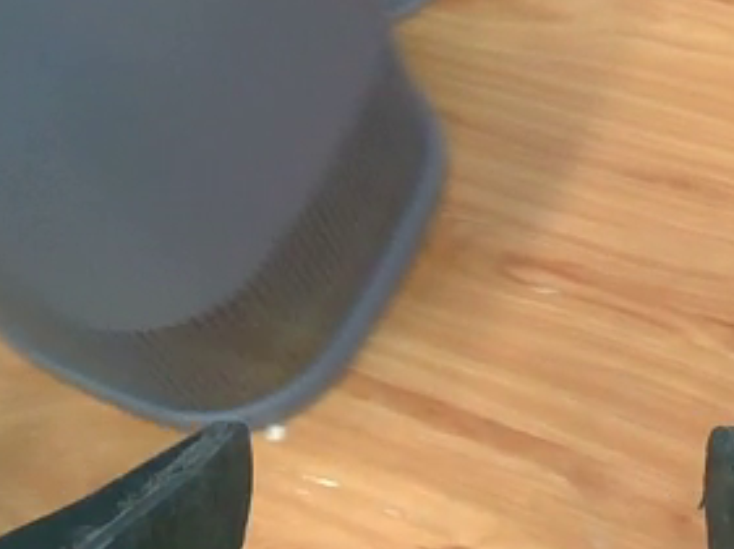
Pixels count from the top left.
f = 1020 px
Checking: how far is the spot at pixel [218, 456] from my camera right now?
About 13.7 centimeters from the camera.
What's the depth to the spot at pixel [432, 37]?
65.3 centimeters, roughly.
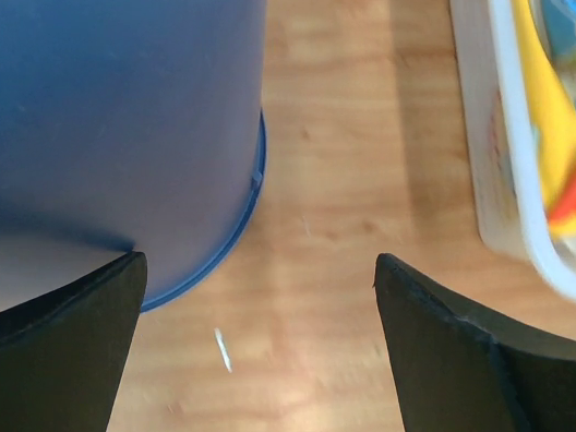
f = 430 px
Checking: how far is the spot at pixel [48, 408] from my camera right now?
About 8.6 centimeters from the camera.
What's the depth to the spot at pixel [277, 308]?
29.5 centimeters, roughly.
